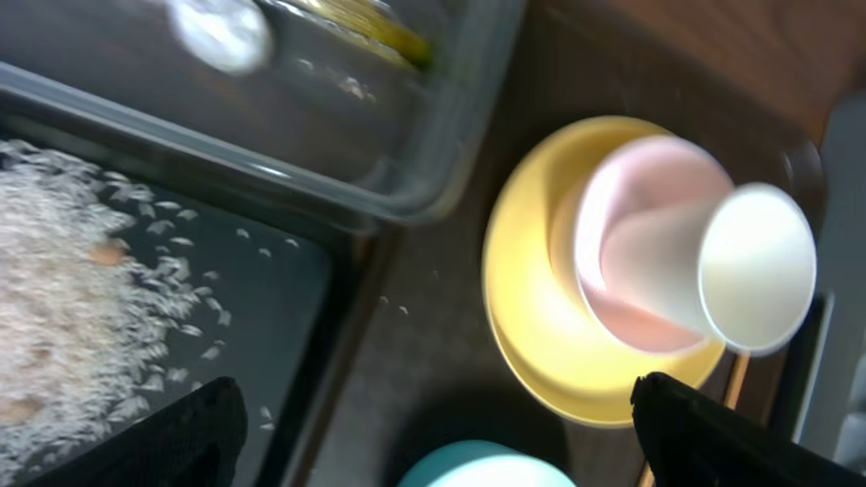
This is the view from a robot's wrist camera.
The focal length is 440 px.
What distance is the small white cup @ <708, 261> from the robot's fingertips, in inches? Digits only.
7.1
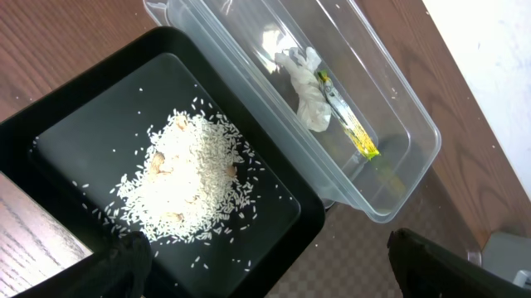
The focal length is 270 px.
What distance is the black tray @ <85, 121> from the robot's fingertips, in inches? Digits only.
9.6
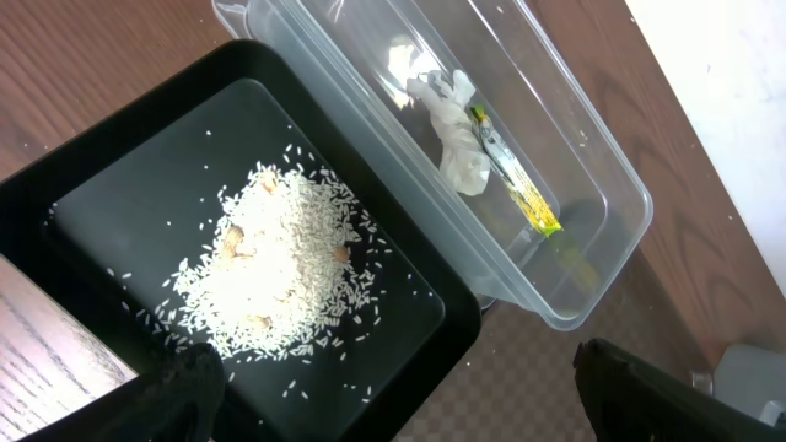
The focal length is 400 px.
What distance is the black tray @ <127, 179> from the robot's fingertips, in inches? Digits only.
9.6
